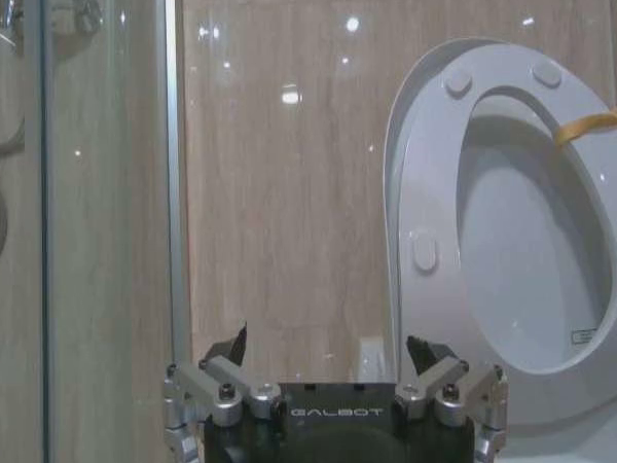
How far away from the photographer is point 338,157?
0.723 m

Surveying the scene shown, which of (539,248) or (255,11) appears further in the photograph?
(255,11)

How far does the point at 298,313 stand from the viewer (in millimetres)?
689

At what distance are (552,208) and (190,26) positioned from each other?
77.1 centimetres

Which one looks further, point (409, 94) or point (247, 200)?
point (247, 200)

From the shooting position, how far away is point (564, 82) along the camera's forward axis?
481mm

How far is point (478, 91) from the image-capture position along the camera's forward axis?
487mm

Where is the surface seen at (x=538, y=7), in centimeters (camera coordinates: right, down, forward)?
(52.0, -38.0, 74.9)

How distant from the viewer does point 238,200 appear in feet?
2.377

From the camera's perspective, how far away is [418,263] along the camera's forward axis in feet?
1.415

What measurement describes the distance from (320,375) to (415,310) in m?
0.314

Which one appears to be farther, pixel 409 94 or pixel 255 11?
pixel 255 11

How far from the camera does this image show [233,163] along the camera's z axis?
2.408 ft

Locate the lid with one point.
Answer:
[518, 247]

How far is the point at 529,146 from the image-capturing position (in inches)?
20.05

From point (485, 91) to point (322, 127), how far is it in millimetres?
339

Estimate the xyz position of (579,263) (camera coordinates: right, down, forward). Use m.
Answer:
(0.406, 0.037, 0.490)

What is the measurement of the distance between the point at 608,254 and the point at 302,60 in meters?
0.612
